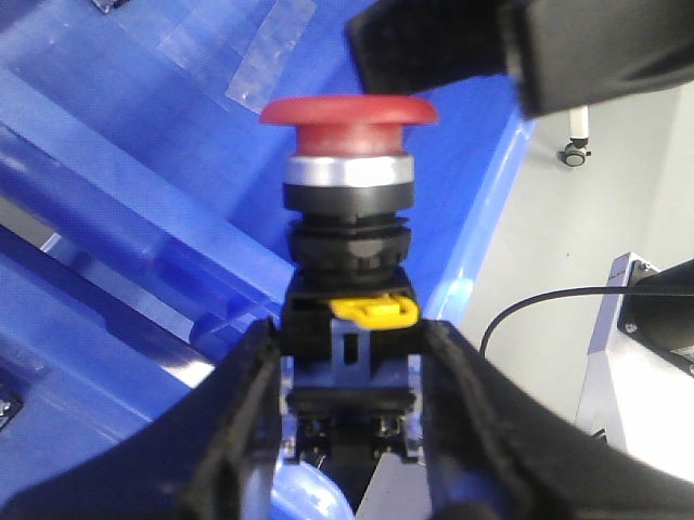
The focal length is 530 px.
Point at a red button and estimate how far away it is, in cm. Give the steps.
Position in the image: (336, 125)
Opposite edges: (349, 95), (349, 156)
Size in pixels = 156 - 95 = 61 px
Physical size: about 1.1 cm
Depth = focal length * physical size / size in pixels = 530 * 1.1 / 61 = 9.6 cm
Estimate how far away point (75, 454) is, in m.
0.269
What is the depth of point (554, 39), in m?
0.163
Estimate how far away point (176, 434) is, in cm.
7.0
